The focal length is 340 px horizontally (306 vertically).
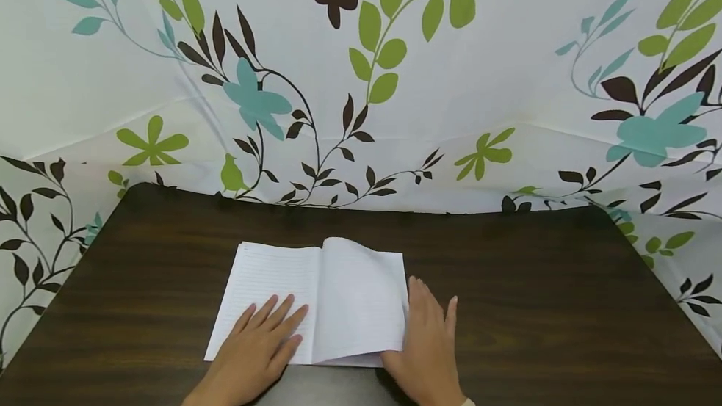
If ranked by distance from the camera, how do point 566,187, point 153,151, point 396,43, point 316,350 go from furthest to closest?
point 566,187 > point 153,151 > point 316,350 > point 396,43

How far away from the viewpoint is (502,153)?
1.876 ft

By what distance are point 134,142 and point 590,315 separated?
2.509 ft

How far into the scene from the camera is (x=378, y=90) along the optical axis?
15.82 inches

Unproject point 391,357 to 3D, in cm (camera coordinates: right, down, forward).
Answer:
(3.6, 20.8, 40.6)

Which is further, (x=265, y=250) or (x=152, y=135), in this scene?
(x=265, y=250)

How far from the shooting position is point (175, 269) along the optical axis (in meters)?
0.533

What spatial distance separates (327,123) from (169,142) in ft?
0.865

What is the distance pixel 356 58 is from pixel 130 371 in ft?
1.649

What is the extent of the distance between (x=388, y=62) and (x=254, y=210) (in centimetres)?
43.0

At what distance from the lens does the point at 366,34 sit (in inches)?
13.77

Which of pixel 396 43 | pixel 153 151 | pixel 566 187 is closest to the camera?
pixel 396 43

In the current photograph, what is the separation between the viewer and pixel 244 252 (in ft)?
1.825

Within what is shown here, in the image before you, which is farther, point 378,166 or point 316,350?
point 378,166

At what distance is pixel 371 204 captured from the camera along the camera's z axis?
654 millimetres

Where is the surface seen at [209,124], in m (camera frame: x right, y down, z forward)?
(-0.249, -0.144, 0.544)

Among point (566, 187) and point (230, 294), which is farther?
point (566, 187)

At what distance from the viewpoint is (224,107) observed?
491mm

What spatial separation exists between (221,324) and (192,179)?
0.316 metres

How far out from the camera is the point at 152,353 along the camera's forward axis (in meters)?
0.430

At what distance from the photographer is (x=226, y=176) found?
24.48 inches

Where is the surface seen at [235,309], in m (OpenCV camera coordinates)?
(-0.188, 0.178, 0.489)

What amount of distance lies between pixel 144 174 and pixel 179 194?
7.9cm
